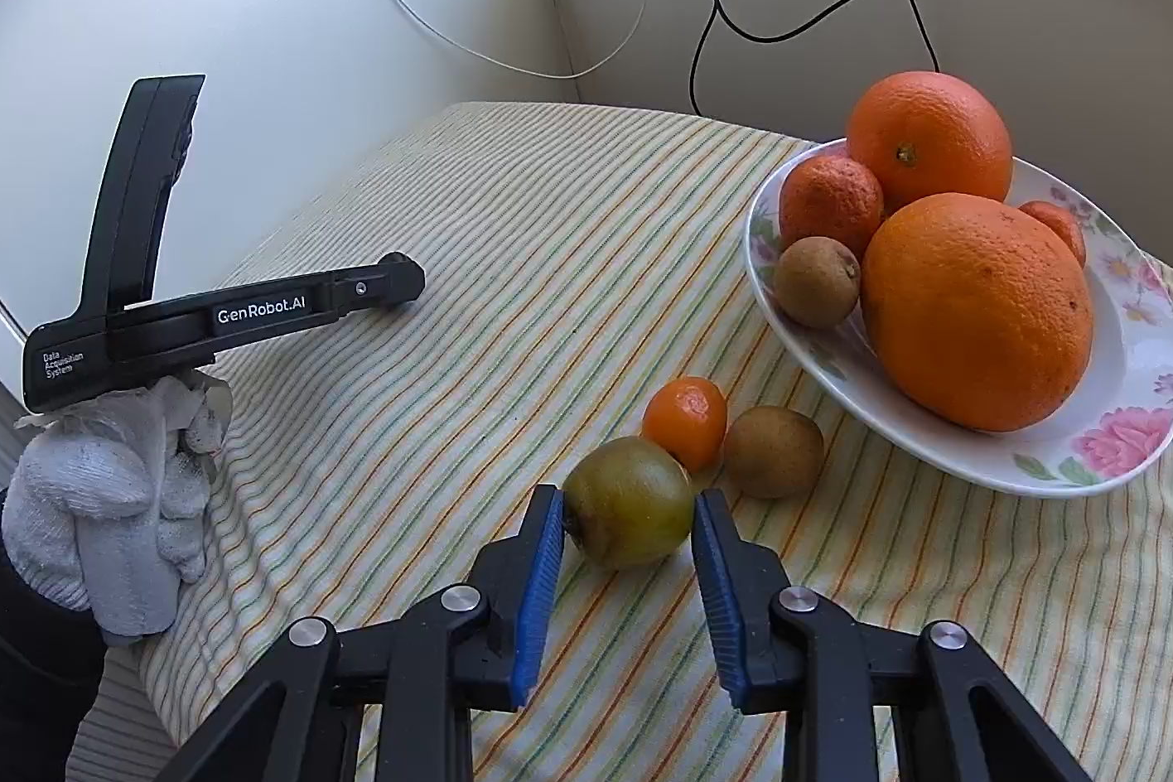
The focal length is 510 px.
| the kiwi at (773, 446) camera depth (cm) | 12 |
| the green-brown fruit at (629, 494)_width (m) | 0.03 |
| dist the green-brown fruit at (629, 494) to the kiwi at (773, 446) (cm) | 4 |
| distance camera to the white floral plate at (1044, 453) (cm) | 10 |
